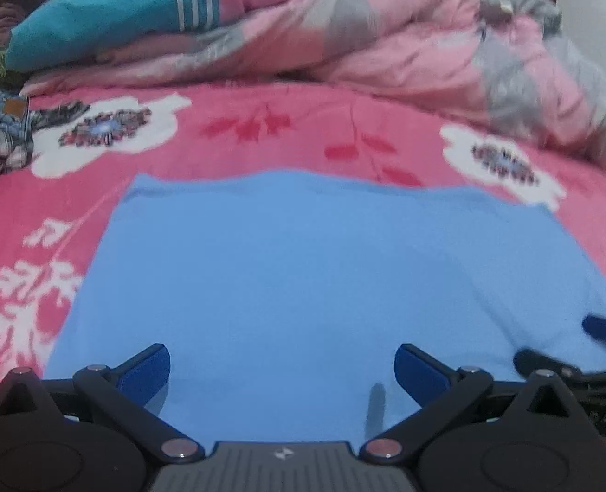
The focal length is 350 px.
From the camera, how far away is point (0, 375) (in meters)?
0.128

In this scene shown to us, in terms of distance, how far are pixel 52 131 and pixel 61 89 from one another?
21.8 cm

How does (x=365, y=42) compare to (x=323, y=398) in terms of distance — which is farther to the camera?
(x=365, y=42)

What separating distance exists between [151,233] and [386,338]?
0.170 meters

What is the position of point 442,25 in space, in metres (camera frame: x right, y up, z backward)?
(0.347, 0.544, -0.678)

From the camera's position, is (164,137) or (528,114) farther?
(528,114)

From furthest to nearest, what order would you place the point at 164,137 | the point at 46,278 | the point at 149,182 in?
the point at 164,137
the point at 149,182
the point at 46,278

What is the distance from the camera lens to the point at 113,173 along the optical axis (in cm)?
31.0

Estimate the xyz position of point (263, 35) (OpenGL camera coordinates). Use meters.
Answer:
(-0.061, 0.360, -0.510)

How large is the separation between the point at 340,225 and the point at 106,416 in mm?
218

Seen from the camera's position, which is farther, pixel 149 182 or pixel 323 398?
pixel 149 182

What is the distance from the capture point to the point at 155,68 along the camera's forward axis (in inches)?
20.13

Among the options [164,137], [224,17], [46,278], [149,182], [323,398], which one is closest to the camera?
[323,398]

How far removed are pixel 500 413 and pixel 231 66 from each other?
61.1 centimetres

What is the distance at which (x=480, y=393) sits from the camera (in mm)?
81

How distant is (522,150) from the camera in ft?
1.848

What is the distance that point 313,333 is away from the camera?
0.187 meters

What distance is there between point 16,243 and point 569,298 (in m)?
0.464

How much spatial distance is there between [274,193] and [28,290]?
20.2 cm

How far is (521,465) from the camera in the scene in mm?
48

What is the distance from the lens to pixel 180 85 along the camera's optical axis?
53.1 centimetres

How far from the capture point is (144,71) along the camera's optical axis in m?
0.512

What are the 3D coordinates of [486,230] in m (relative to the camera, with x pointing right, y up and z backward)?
(0.172, 0.017, -0.295)
